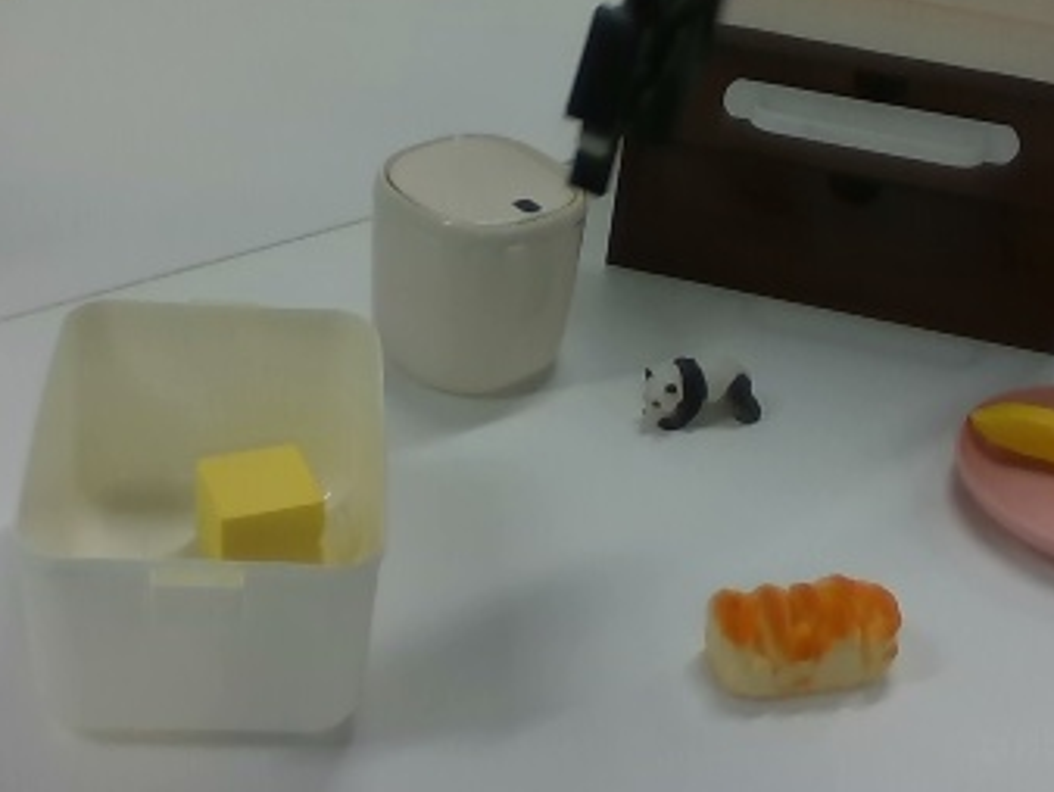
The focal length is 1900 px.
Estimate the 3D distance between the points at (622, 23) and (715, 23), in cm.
13.1
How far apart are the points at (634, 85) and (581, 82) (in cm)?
3.4
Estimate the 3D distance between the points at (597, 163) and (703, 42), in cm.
9.8
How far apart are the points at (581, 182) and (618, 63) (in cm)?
8.2
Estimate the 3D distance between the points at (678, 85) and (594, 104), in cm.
11.6
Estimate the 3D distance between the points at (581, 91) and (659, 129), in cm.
12.7
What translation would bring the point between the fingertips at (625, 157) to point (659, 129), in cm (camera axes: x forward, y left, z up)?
3.2, -2.2, 1.9
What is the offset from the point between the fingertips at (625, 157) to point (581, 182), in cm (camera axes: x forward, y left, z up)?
-3.9, 2.6, -1.7
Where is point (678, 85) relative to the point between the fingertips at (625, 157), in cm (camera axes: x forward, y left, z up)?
1.6, -3.1, 4.1
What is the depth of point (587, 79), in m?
0.95
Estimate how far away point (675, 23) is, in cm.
96.9
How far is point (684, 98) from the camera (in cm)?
105.2
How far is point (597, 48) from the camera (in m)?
0.94
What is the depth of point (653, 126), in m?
1.07
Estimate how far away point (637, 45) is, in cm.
93.4
